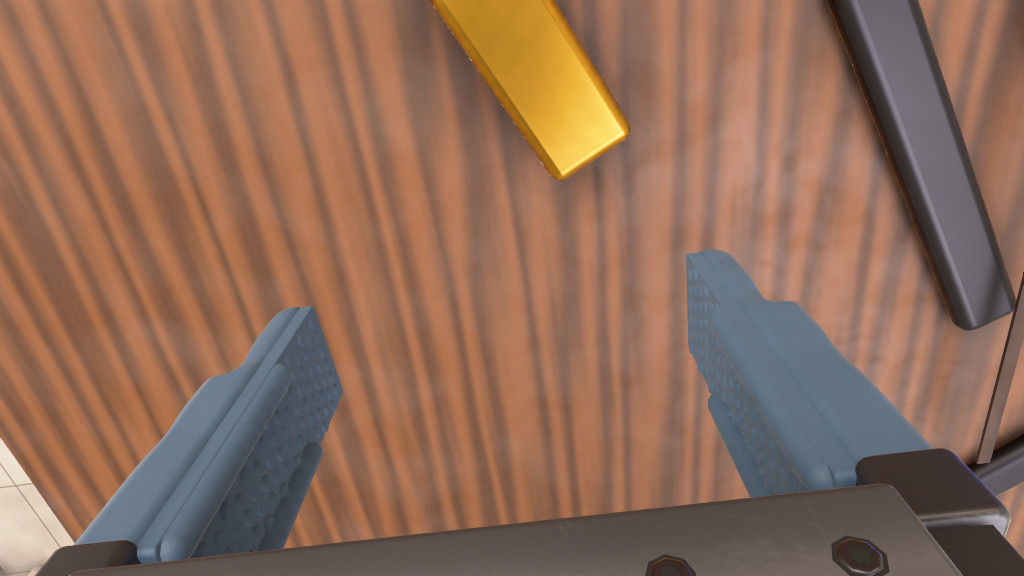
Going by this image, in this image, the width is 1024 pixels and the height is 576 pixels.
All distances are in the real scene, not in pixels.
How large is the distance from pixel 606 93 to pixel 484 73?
57 millimetres

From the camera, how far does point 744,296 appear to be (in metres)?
0.120

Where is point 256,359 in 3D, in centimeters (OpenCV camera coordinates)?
(-5.6, 1.6, 12.8)

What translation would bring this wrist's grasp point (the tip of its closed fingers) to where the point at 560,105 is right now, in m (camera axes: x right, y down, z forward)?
(0.024, -0.094, 0.116)

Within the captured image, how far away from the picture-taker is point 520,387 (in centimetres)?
40.1

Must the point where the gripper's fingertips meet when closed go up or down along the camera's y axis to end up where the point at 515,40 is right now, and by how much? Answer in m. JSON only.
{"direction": "up", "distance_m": 0.119}

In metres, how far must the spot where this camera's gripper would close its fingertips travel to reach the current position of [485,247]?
0.205

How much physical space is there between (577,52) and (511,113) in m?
0.040

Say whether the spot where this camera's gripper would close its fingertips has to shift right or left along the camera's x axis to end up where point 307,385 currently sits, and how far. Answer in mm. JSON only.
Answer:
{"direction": "left", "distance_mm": 47}

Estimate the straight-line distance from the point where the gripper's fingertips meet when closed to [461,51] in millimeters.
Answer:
204

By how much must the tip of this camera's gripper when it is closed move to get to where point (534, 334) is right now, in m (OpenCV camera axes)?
(0.017, 0.020, 0.229)

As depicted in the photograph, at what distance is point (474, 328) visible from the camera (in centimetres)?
38.0

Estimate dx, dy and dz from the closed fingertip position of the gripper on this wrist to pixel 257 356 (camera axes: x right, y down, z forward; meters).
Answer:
(-0.054, 0.005, -0.024)

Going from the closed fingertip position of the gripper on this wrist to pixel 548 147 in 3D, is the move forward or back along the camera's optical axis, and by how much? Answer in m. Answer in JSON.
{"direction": "forward", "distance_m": 0.125}

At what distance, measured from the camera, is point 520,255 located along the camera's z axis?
0.357 m

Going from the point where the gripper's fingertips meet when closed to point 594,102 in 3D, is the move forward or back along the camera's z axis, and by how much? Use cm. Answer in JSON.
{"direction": "forward", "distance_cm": 11.6}

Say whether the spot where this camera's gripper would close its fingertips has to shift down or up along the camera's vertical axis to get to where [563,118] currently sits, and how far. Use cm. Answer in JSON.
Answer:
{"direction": "up", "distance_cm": 8.9}

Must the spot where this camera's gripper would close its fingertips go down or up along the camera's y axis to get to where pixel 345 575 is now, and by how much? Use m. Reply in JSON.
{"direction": "down", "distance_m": 0.021}

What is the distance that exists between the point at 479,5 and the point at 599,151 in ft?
0.276

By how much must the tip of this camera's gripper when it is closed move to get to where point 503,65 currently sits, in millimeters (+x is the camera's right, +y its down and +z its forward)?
(-2, -110, 109)
